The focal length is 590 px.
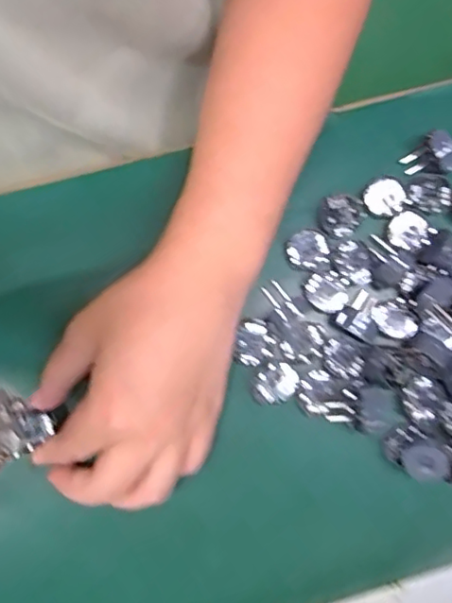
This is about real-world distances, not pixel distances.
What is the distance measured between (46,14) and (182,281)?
0.14 m

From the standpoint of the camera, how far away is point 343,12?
33.2 cm

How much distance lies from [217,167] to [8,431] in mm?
170

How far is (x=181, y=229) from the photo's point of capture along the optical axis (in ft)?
1.08

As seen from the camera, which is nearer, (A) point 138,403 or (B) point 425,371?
(A) point 138,403

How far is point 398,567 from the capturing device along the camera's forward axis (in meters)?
0.36

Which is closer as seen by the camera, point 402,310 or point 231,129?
point 231,129

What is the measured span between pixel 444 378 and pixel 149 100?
26.4 cm

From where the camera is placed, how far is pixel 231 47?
0.33 meters

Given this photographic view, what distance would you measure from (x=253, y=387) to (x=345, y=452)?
6.8 centimetres

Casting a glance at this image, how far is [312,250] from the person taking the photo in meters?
0.37

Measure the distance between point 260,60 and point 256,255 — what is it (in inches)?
4.39

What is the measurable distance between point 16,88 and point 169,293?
0.13 m

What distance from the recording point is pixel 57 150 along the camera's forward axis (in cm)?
36.4

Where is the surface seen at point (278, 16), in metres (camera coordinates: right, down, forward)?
(0.030, -0.163, 0.325)

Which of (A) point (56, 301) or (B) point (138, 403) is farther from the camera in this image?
(A) point (56, 301)

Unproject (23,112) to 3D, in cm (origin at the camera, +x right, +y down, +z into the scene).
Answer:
(-10.8, -10.1, 32.1)

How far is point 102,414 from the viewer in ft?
1.04

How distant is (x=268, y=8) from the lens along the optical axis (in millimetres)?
324

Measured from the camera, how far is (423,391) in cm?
36.5

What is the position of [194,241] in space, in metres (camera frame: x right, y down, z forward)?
(-0.017, -0.033, 0.324)
